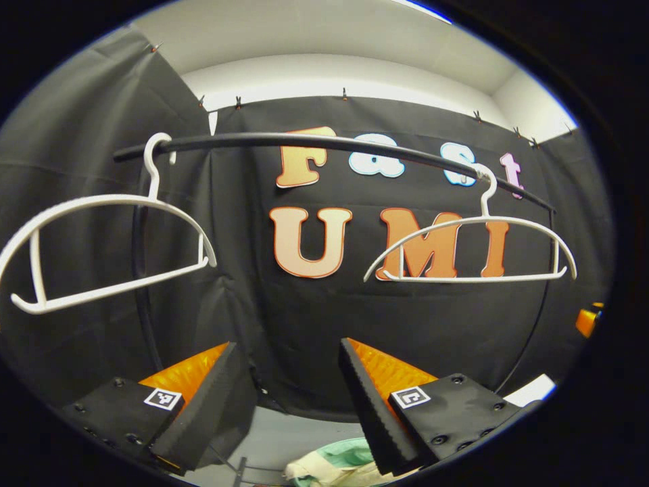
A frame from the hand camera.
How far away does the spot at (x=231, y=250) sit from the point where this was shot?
Roughly 0.864 metres.

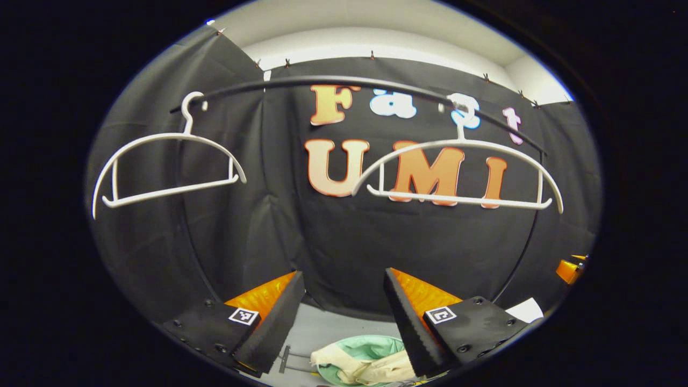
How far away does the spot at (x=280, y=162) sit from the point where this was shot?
Roughly 0.899 metres.

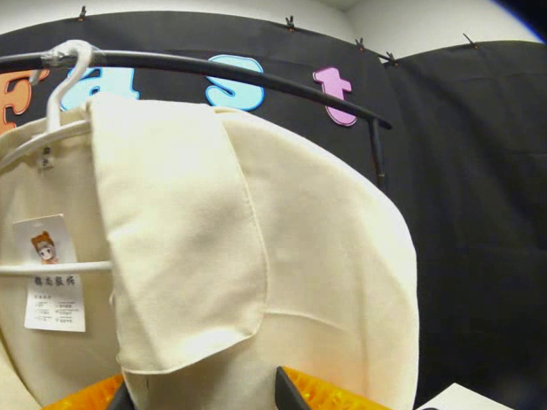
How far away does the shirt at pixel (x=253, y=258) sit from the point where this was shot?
Roughly 0.130 metres.

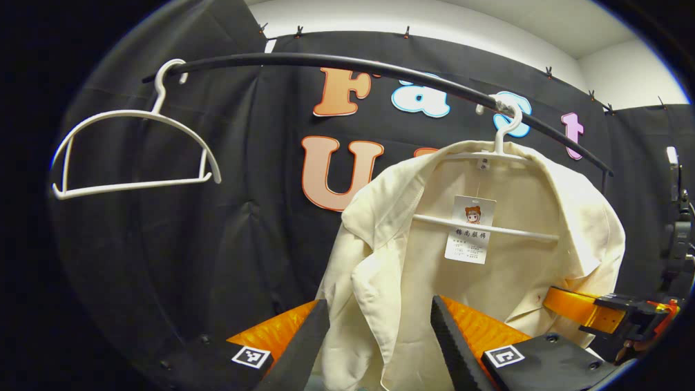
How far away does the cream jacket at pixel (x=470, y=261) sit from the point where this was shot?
Roughly 0.218 metres.

